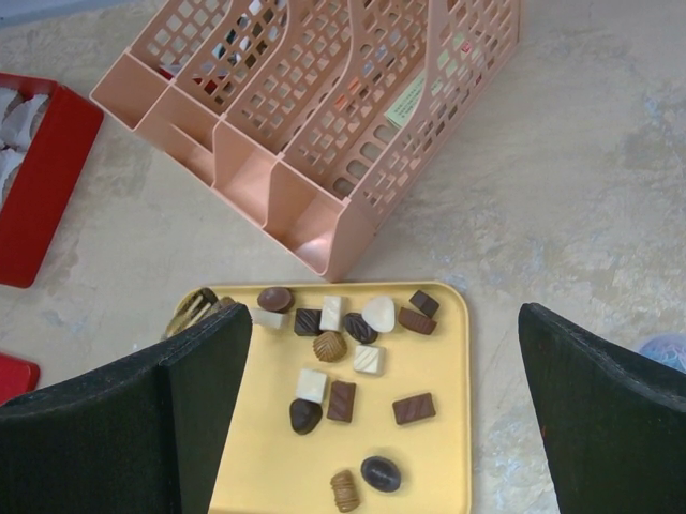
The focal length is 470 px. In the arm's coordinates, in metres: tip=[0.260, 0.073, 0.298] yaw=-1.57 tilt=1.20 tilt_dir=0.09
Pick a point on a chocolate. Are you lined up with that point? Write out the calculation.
Chocolate: at (412, 409)
Going straight down, the gripper lands at: (463, 371)
Offset right in the image ≈ -0.046 m
Offset up in the image ≈ -0.032 m
Image right, in the arm's axes = (cos(yaw), sin(yaw)) = (cos(-1.57), sin(-1.57)) = (0.001, -1.000)
Image up, in the arm's axes = (-sin(yaw), cos(yaw)) = (1.000, 0.001)
Move = offset right · image right + offset up · image up = -0.046 · (0.001, -1.000) + (-0.032) · (1.000, 0.001) = (-0.032, 0.046) m
Goal = tip + move = (0.260, 0.073) + (-0.032, 0.046) = (0.228, 0.119) m
Distance to move = √((-0.032)² + 0.046²) = 0.056 m
Lined up (within 0.02 m)? 0.056 ≥ 0.02, so no
